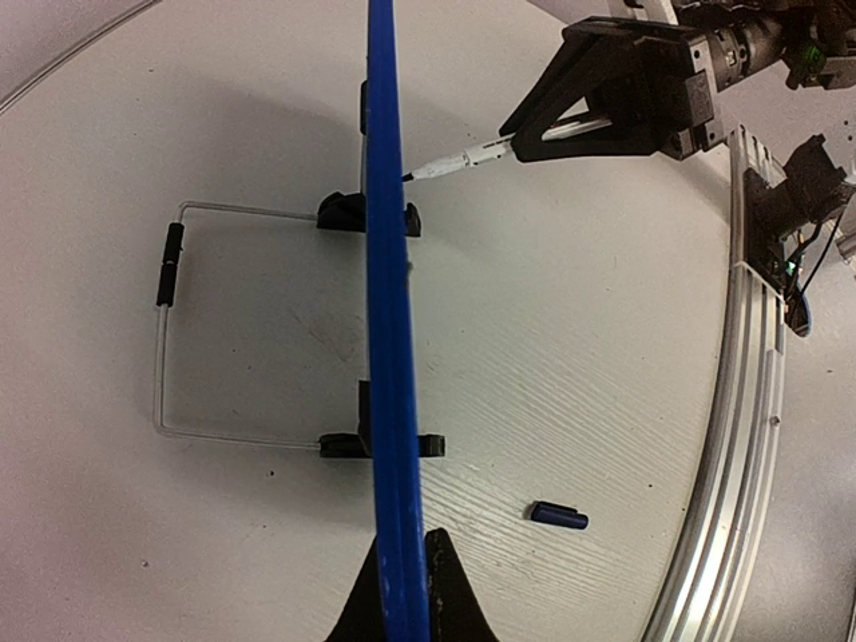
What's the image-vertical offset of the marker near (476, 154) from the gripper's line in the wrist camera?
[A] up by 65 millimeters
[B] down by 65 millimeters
A
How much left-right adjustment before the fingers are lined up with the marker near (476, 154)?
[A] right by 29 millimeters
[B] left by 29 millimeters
A
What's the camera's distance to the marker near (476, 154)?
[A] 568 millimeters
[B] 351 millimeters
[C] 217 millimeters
C
